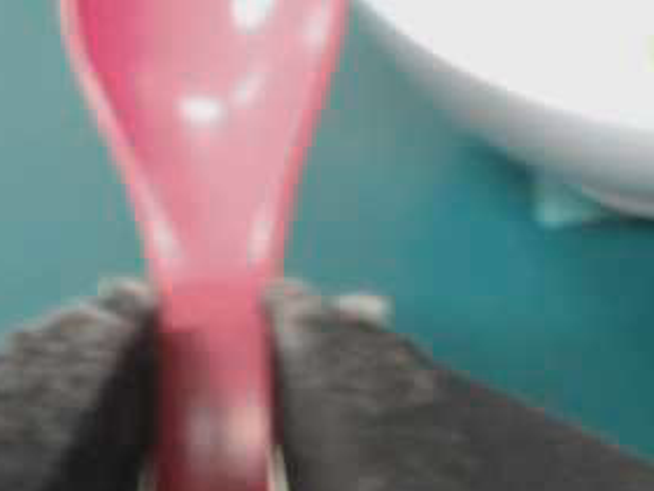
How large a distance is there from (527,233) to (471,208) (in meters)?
0.01

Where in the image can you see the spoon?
(205, 73)

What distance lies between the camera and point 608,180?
0.28 m

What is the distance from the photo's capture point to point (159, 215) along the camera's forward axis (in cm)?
16.7

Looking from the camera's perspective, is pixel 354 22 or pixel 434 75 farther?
pixel 354 22

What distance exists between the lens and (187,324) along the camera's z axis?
0.16 meters

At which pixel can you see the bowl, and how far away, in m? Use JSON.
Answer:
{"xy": [620, 143], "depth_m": 0.262}

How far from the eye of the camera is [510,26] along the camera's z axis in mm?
353

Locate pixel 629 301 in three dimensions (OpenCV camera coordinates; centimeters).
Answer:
(6.1, 1.1, 31.2)

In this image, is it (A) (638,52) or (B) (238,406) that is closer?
(B) (238,406)

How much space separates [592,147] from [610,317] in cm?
5.5

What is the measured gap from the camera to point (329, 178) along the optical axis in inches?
13.40

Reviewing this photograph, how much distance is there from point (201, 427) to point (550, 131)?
0.13 metres

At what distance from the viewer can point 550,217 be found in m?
0.33

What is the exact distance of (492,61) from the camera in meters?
0.34

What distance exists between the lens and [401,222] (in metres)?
0.33

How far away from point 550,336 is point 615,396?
0.02m

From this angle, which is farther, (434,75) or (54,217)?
(54,217)

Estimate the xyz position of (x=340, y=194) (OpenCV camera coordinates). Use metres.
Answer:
(0.003, -0.011, 0.337)
